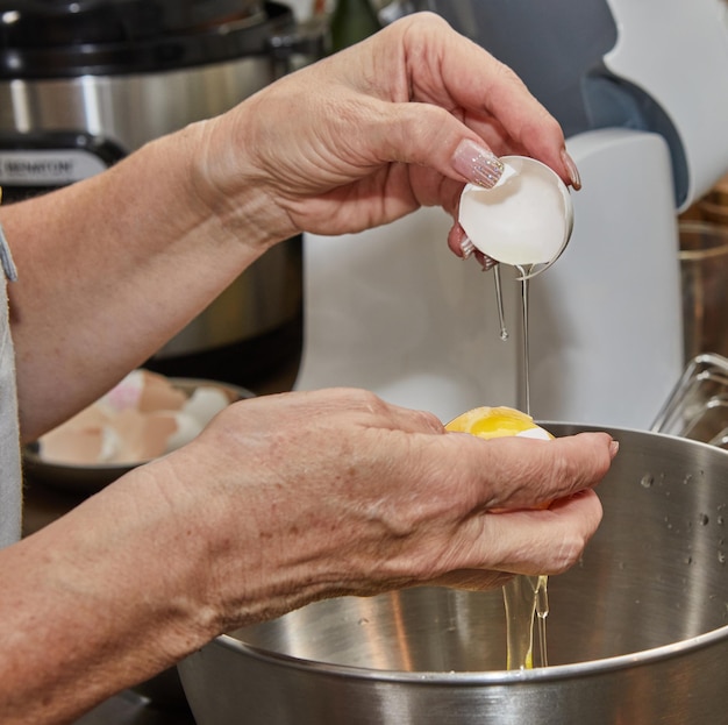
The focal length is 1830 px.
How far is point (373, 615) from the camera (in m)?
0.716
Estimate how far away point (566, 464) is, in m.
0.601
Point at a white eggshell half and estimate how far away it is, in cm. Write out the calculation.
Location: (519, 214)
Endpoints: (464, 229), (570, 199)
Span in pixels = sqrt((570 - 464)**2 + (229 - 199)**2) = 110 px
True span ~ 4.2 cm
Distance from the camera = focal length * true span / span in pixels = 1830 * 4.2 / 110 = 69.9 cm
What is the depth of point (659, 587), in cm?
70.3
